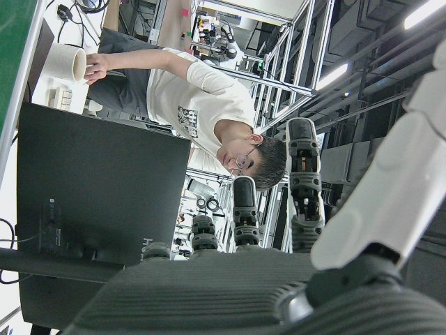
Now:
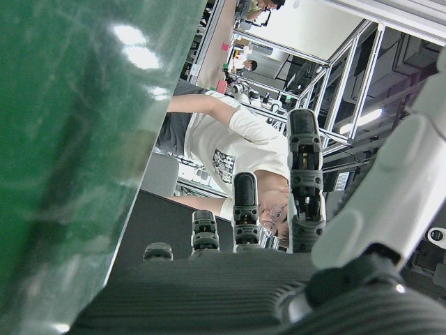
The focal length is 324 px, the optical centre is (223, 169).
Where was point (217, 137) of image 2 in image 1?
[179, 94]
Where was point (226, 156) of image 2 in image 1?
[188, 111]
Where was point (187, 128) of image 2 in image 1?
[147, 87]
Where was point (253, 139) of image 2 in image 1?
[211, 90]
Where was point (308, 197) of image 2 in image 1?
moved
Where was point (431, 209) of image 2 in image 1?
on the gripper
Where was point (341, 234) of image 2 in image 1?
on the gripper
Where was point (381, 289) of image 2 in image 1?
on the gripper
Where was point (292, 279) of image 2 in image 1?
on the gripper
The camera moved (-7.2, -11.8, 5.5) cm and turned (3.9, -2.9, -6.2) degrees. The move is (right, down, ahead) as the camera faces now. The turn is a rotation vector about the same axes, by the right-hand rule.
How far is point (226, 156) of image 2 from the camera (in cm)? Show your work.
In image 1: (188, 111)
Lens distortion: small
Corrected for the turn = (188, 111) rotated by (-3.9, 2.9, 6.2) degrees = (210, 131)
Shift in y = 131 - 156 = -25 px
Pixels from centre = 131 - 169 = -38 px
Depth = (focal length * move down - pixels from centre * move ahead) / shift = (324 * (-11.8) - (-38) * 5.5) / (-25) = (-3823.2 - (-209)) / (-25) = -3614.2 / (-25) = 144.6 cm
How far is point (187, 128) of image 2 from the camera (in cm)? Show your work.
In image 1: (147, 87)
Lens distortion: small
Corrected for the turn = (147, 87) rotated by (-3.9, 2.9, 6.2) degrees = (173, 104)
Shift in y = 104 - 128 = -24 px
Pixels from centre = 104 - 169 = -65 px
Depth = (focal length * move down - pixels from centre * move ahead) / shift = (324 * (-11.8) - (-65) * 5.5) / (-24) = (-3823.2 - (-357.5)) / (-24) = -3465.7 / (-24) = 144.4 cm
